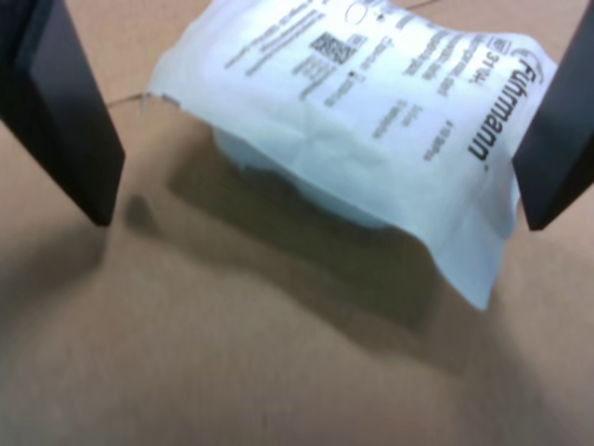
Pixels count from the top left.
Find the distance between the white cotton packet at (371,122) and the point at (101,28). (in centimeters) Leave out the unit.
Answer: 10.3
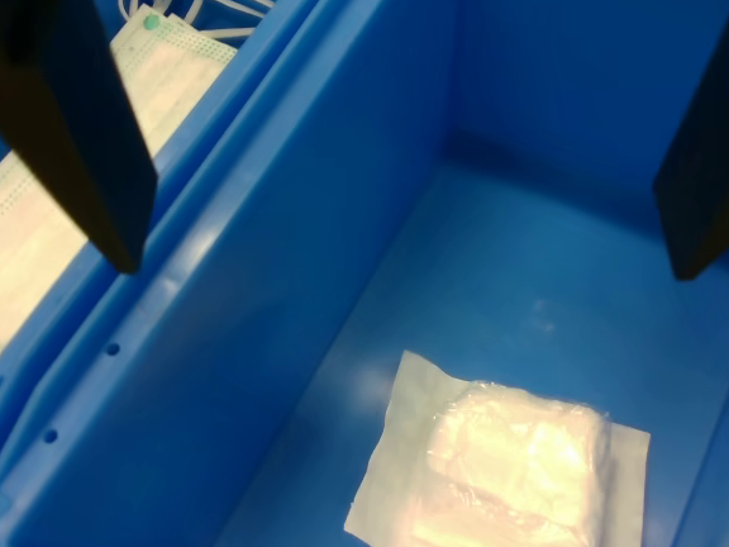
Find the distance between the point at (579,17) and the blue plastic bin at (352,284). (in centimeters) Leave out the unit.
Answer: 11.4
